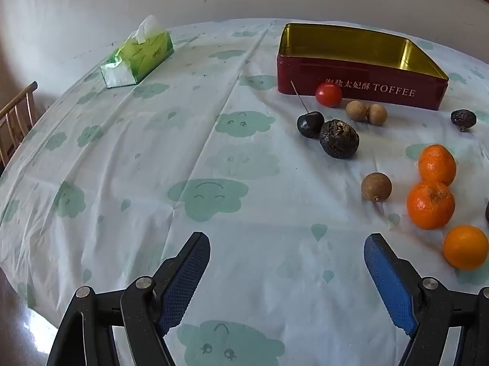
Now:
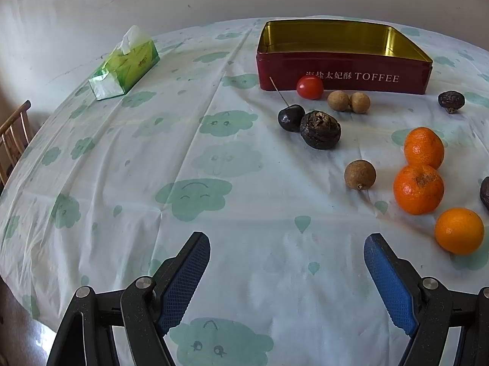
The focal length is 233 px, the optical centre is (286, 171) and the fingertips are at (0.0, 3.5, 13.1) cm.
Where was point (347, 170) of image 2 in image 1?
[365, 182]
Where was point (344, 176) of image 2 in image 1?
[361, 187]
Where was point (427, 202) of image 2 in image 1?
[439, 218]
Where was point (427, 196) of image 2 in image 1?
[439, 213]
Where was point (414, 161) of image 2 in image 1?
[428, 177]
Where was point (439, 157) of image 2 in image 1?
[451, 175]
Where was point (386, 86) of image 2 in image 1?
[402, 99]
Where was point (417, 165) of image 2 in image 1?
[431, 182]
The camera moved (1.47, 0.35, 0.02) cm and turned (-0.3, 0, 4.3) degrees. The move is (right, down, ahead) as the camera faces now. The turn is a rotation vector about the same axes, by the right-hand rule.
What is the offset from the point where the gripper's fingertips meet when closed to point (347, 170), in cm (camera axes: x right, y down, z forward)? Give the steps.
In image 1: (365, 182)
Lens distortion: small
Without the rotation = (365, 182) rotated by (0.3, 0, -4.3) degrees = (366, 175)
Parallax in x = 366 - 347 = 19 px
Pixels from centre = 366 - 286 = 80 px
Depth = (focal length × move right - pixels from centre × move ahead) / parallax = (233 × 1.47 - 80 × 0.02) / 19 = (342.51 - 1.6) / 19 = 340.91 / 19 = 17.9 cm
Right of the camera = (x - centre x) × depth / focal length = (347 - 286) × 17.9 / 233 = 4.7 cm
Down from the camera = (y - centre y) × depth / focal length = (170 - 171) × 17.9 / 233 = -0.1 cm
From the fingertips = (right, down, depth) - fingertips = (4.7, -0.1, 17.9) - (0.0, 3.5, 13.1) = (4.7, -3.6, 4.8) cm
Between the fingers? no
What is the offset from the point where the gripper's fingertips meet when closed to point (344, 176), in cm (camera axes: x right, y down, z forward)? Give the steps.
In image 1: (361, 187)
Lens distortion: too large to triangulate
Depth ≈ 18.1 cm
Right of the camera = (x - centre x) × depth / focal length = (344 - 286) × 18.1 / 233 = 4.5 cm
Down from the camera = (y - centre y) × depth / focal length = (176 - 171) × 18.1 / 233 = 0.4 cm
From the fingertips = (right, down, depth) - fingertips = (4.5, 0.4, 18.1) - (0.0, 3.5, 13.1) = (4.5, -3.1, 5.0) cm
Between the fingers? no
